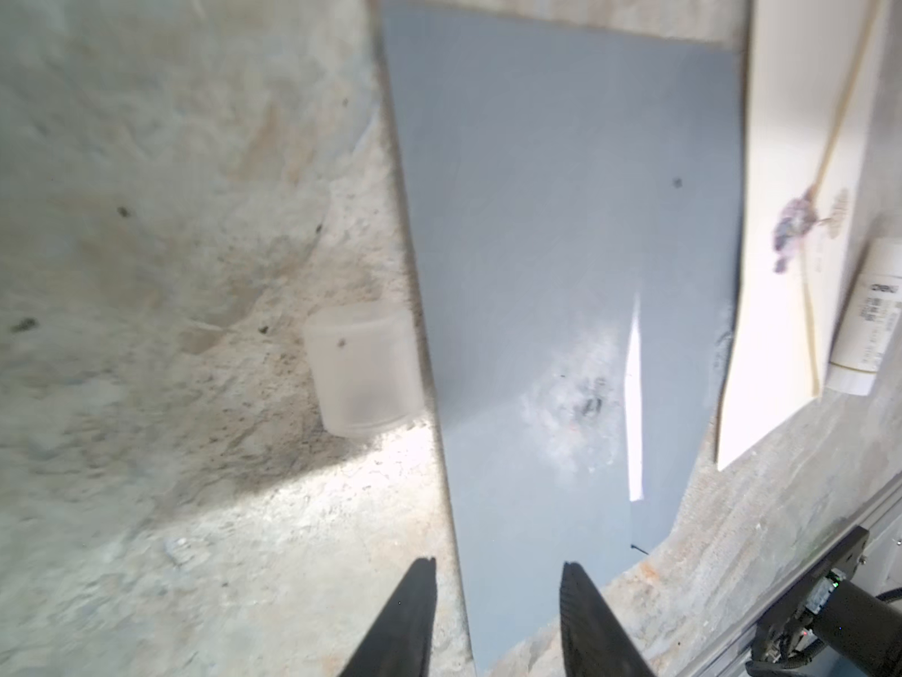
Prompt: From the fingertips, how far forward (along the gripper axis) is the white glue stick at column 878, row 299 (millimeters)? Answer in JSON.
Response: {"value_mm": 166}

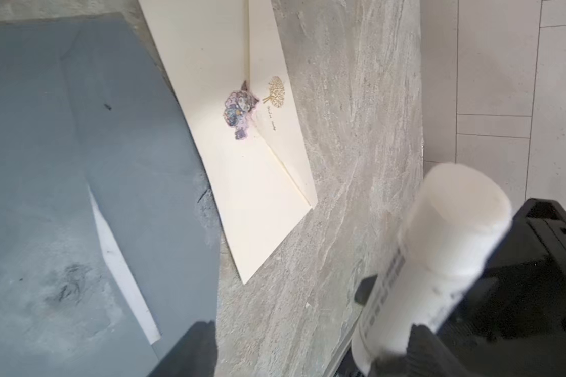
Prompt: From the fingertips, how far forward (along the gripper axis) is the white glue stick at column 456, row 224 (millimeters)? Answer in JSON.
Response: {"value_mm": 10}

